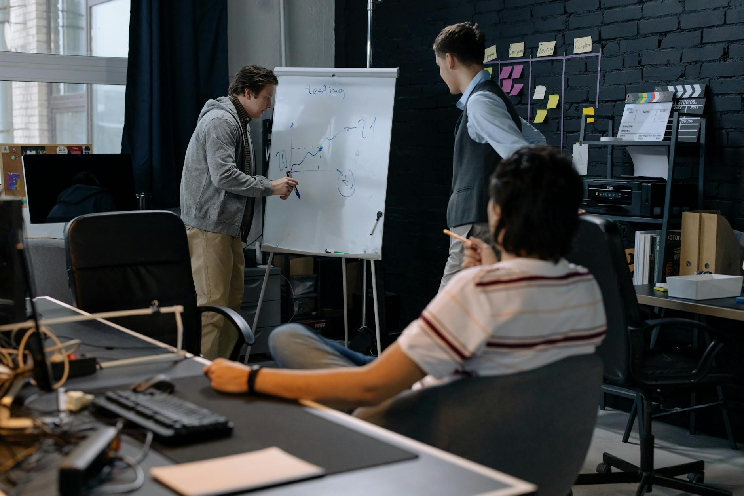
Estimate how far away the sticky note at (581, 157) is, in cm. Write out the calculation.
Endpoints: (582, 143), (580, 174)
Actual size ≈ 15.1 cm
Size in pixels = √((582 − 580)² + (174 − 143)²) = 31 px
Focal length ≈ 780 px
Distance from the camera = focal length × actual size / size in pixels = 780 × 15.1 / 31 = 379.9 cm
